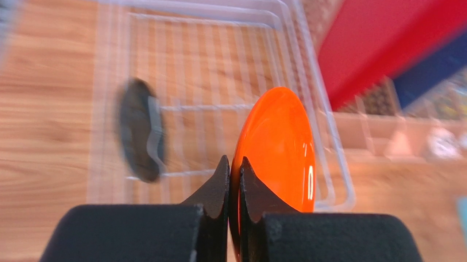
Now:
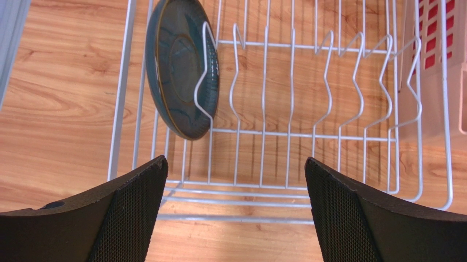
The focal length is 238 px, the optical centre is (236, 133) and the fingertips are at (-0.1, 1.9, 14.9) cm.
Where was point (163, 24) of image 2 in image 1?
[125, 102]
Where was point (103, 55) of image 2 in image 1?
[61, 126]
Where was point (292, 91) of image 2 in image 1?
[222, 140]
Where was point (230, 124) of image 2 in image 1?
[179, 169]
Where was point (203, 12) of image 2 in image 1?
[150, 90]
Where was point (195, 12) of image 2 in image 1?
[145, 91]
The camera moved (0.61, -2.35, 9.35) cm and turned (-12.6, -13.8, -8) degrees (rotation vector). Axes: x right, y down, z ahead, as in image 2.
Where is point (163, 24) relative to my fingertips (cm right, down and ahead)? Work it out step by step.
In image 1: (125, 102)
Lens distortion: small
Without the rotation = (125, 102) rotated by (12.6, 13.8, 8) degrees = (193, 40)
Shift in x = 193 - 163 = 30 px
Pixels from centre = 193 - 236 = -43 px
Depth = (focal length * move right - pixels from centre * move ahead) / shift = (238 * 0.61 - (-43) * 9.35) / 30 = (145.18 - (-402.05)) / 30 = 547.23 / 30 = 18.2 cm
Right of the camera = (x - centre x) * depth / focal length = (163 - 236) * 18.2 / 238 = -5.6 cm
Down from the camera = (y - centre y) * depth / focal length = (24 - 133) * 18.2 / 238 = -8.3 cm
From the fingertips = (right, down, depth) - fingertips = (-5.6, -8.3, 18.2) - (-0.1, 1.9, 14.9) = (-5.5, -10.2, 3.3) cm
Between the fingers? no
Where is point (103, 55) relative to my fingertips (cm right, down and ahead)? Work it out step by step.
In image 1: (61, 126)
Lens distortion: small
Without the rotation = (61, 126) rotated by (12.6, 13.8, 8) degrees = (138, 58)
Shift in x = 138 - 103 = 35 px
Pixels from centre = 138 - 236 = -98 px
Depth = (focal length * move right - pixels from centre * move ahead) / shift = (238 * 0.61 - (-98) * 9.35) / 35 = (145.18 - (-916.3)) / 35 = 1061.48 / 35 = 30.3 cm
Right of the camera ~ -17.3 cm
Down from the camera ~ -10.1 cm
From the fingertips = (right, down, depth) - fingertips = (-17.3, -10.1, 30.3) - (-0.1, 1.9, 14.9) = (-17.2, -12.0, 15.4) cm
Between the fingers? no
